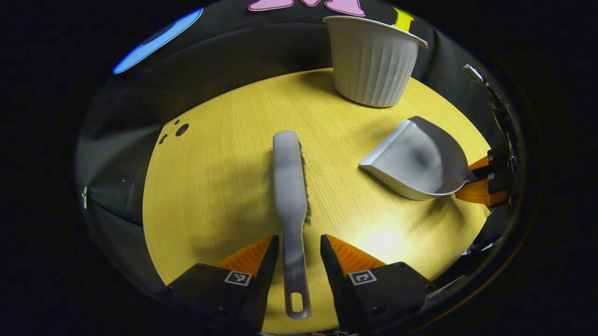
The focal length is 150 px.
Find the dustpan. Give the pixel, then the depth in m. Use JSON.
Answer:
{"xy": [416, 158], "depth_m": 0.188}

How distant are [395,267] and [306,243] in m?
0.11

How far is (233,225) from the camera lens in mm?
165

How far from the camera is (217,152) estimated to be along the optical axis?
0.22m

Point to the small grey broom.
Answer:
(289, 186)

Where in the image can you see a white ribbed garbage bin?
(373, 60)

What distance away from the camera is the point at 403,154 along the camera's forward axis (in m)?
0.20

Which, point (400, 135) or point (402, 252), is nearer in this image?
point (402, 252)

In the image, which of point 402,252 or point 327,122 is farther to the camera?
point 327,122

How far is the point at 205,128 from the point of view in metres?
0.26

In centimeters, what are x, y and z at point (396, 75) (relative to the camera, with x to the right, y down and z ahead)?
(16.9, -18.6, 16.1)

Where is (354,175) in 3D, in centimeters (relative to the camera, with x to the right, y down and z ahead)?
(7.5, 0.7, 18.8)

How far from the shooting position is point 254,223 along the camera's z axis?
16.6 centimetres

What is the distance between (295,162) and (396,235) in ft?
0.54

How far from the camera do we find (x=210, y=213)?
0.567 ft

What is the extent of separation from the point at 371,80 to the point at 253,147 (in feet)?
0.80

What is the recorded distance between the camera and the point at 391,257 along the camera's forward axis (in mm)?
128

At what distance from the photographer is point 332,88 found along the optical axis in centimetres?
29.1

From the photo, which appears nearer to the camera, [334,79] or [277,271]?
[277,271]

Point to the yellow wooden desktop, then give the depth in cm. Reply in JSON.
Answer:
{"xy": [210, 196], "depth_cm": 18.6}

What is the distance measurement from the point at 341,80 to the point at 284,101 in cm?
12.9
